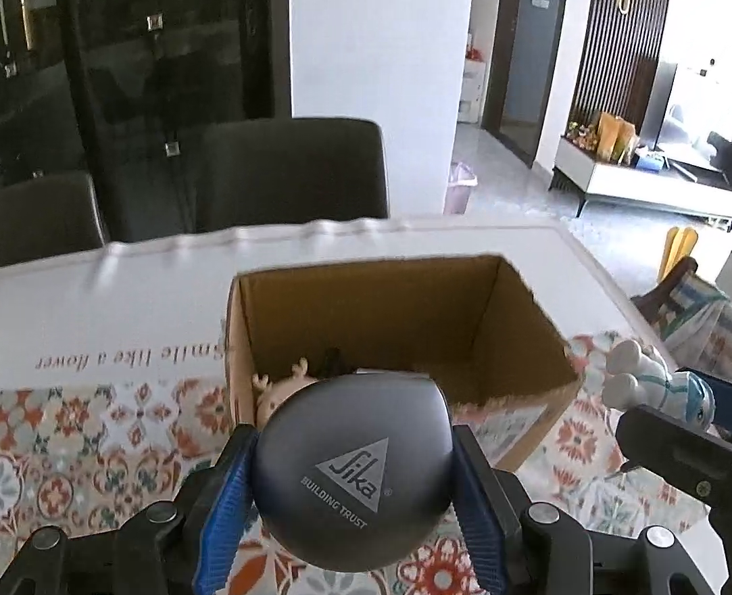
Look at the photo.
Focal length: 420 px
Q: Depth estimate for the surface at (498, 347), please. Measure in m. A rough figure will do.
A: 0.38 meters
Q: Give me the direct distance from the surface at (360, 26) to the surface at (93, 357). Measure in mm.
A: 1240 millimeters
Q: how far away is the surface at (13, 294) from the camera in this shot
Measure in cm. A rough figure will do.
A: 51 centimeters
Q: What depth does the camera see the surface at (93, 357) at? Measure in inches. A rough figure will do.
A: 17 inches
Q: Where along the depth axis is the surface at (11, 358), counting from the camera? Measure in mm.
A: 418 millimeters
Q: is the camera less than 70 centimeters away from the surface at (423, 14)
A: no
